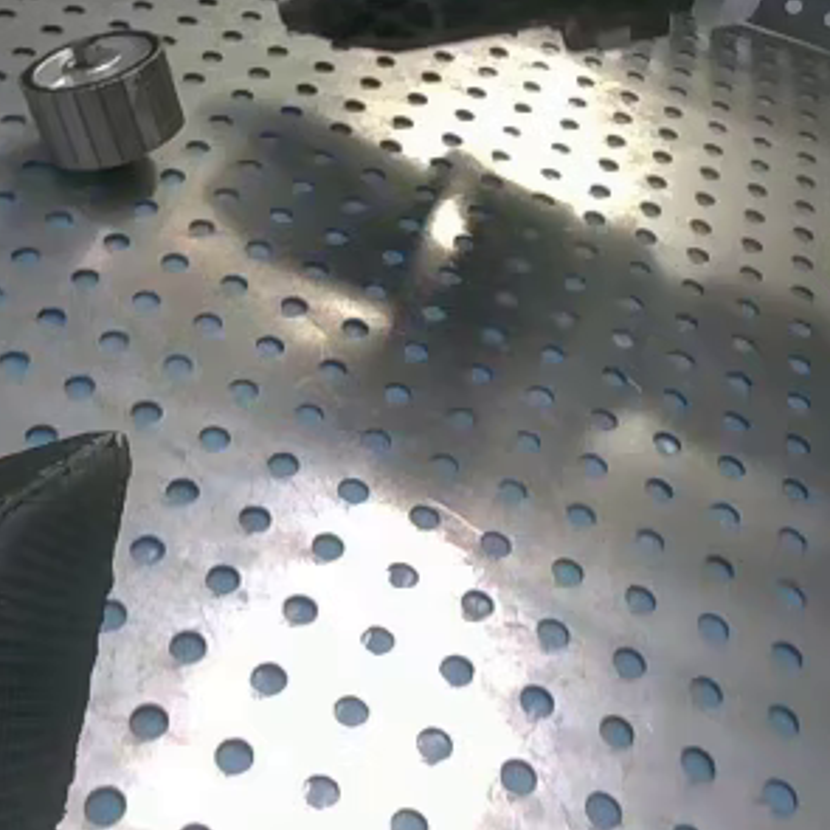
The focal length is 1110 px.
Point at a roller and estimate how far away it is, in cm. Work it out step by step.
Pixel: (99, 99)
Opposite edges: (36, 125), (172, 80)
Size in pixels = √((172 - 36)² + (125 - 80)²) = 143 px
Real size ≈ 3.5 cm
Depth = focal length × real size / size in pixels = 1110 × 3.5 / 143 = 27.2 cm
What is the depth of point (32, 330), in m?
0.241
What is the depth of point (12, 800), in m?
0.075
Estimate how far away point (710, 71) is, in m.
0.388
